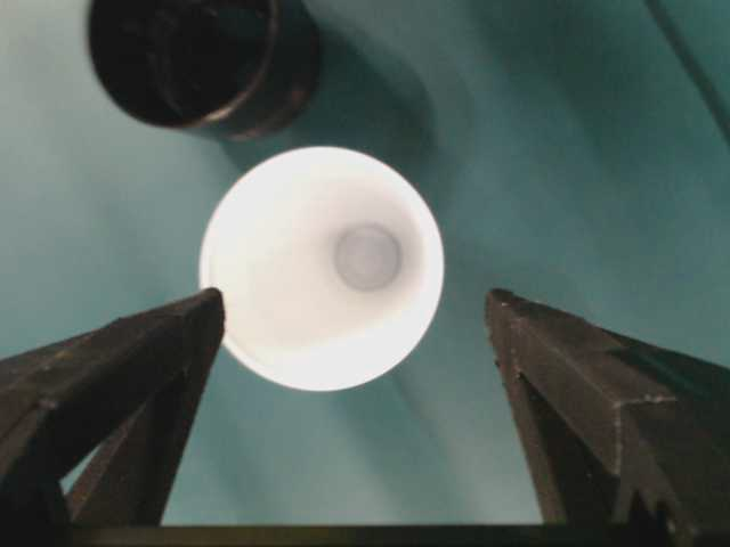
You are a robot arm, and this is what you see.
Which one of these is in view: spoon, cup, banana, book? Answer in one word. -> Cup
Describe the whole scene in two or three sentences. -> A round white cup-like object is seen from above on a teal surface, between the two dark jaws of a gripper. A black, open cylindrical object sits near it at the upper left. A dark line runs across the upper right corner.
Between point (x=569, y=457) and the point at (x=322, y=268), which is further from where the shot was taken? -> The point at (x=322, y=268)
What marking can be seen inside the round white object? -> a grey circular spot
